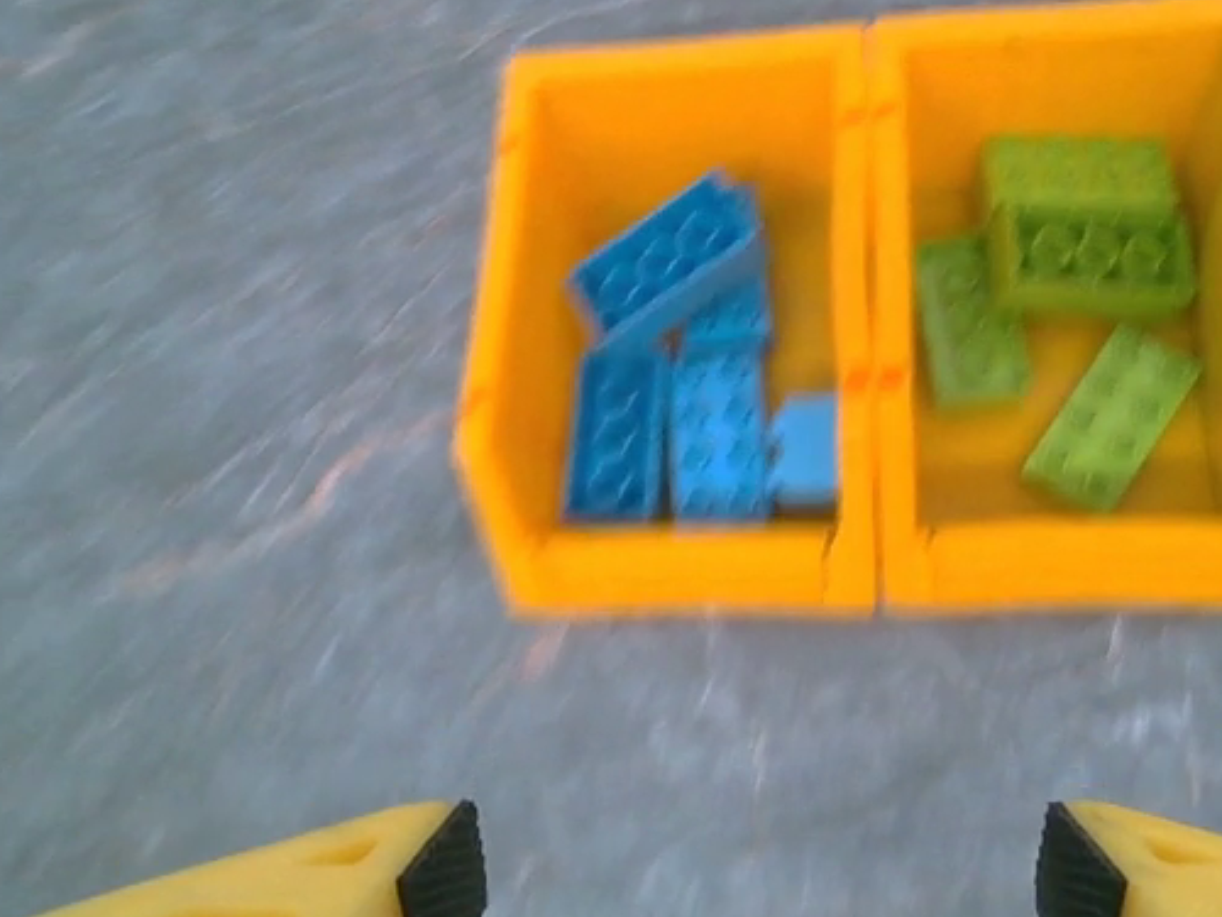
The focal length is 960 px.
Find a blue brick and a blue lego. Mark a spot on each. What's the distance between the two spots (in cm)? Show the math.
Blue brick: pixel (624, 390), depth ≈ 34.0 cm
Blue lego: pixel (700, 248), depth ≈ 32.5 cm
Offset across the image ≈ 5.4 cm
Depth offset = 34.0 - 32.5 = 1.5 cm
Distance = √(offset across the image² + depth offset²) = √(5.4² + 1.5²) = 5.6 cm
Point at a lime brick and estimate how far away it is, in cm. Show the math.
Position in the image: (1096, 446)
Edge pixels: (1063, 495), (1163, 344)
Apparent span = √((1163 - 1063)² + (495 - 344)²) = 181 px
Physical span ≈ 6.3 cm
Depth = focal length × physical span / apparent span = 960 × 6.3 / 181 = 33.4 cm
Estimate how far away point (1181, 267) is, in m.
0.319
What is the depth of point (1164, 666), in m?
0.308
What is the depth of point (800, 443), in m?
0.311
